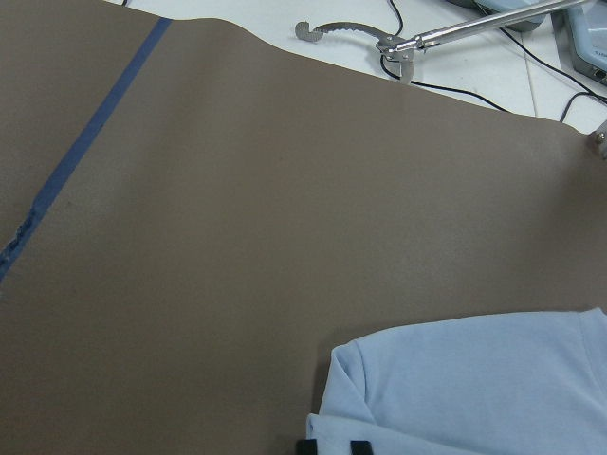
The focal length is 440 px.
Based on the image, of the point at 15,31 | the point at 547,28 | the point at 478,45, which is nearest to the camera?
the point at 15,31

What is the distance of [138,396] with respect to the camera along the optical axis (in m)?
0.202

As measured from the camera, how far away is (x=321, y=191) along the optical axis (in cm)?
28.7

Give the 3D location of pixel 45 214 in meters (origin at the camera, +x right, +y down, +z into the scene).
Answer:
(-0.142, -0.008, 0.242)

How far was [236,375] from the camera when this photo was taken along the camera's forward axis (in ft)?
0.703

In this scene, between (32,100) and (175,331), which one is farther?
(32,100)

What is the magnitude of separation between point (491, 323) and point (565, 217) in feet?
0.384

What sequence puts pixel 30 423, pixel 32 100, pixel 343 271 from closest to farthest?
pixel 30 423 → pixel 343 271 → pixel 32 100

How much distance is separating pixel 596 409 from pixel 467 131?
20.9 centimetres

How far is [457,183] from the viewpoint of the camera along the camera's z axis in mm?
314

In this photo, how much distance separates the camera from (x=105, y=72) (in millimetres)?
310

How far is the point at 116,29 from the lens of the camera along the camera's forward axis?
0.337 meters

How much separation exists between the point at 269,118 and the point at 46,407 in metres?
0.218

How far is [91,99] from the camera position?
11.57 inches

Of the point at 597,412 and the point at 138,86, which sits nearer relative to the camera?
the point at 597,412

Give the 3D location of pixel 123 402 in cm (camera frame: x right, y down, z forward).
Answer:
(-8.1, 7.8, 19.9)

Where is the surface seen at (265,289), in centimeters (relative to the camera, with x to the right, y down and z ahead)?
(-2.1, 3.3, 24.2)

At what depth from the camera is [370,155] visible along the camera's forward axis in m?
0.313

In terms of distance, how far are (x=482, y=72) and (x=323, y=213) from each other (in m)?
0.429

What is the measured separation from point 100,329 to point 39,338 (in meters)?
0.027

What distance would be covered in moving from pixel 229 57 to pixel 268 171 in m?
0.114

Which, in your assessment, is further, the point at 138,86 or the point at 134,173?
the point at 138,86

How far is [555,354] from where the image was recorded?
0.830 feet
